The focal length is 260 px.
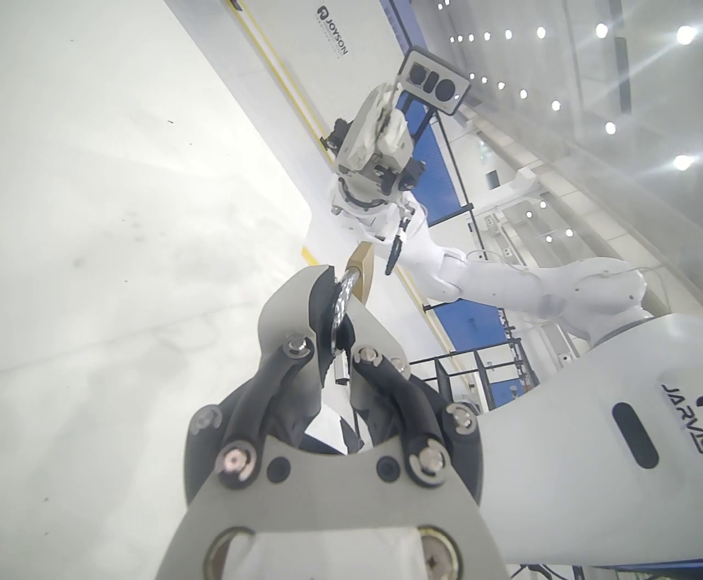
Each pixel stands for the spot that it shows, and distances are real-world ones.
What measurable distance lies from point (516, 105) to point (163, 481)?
8.02 meters

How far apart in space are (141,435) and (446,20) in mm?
8373

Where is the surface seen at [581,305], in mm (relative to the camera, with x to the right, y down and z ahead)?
(401, 26, 420)

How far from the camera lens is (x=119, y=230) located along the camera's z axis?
26.5 centimetres

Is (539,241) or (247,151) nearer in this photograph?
(247,151)

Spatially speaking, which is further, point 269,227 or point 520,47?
point 520,47

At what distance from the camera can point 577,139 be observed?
4776mm

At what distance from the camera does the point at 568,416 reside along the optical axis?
328 millimetres

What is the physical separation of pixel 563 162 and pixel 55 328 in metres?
7.47

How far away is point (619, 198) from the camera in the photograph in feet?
14.90

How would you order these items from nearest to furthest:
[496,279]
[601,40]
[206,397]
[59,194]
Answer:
1. [59,194]
2. [206,397]
3. [496,279]
4. [601,40]

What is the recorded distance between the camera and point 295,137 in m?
2.38

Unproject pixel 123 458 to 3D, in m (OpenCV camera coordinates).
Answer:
(-0.189, 0.146, 0.213)

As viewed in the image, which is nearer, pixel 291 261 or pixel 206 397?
pixel 206 397

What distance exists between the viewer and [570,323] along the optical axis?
1.481 ft

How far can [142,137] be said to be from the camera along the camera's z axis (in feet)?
1.05

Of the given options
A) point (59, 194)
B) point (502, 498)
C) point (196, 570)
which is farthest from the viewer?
point (502, 498)

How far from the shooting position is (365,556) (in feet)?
0.15

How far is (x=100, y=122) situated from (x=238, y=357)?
1.060 feet

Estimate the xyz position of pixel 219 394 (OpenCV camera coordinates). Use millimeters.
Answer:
(-148, 128, 315)

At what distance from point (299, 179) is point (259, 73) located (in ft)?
3.33

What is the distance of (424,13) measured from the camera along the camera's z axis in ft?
17.38

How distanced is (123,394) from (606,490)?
51.4 cm
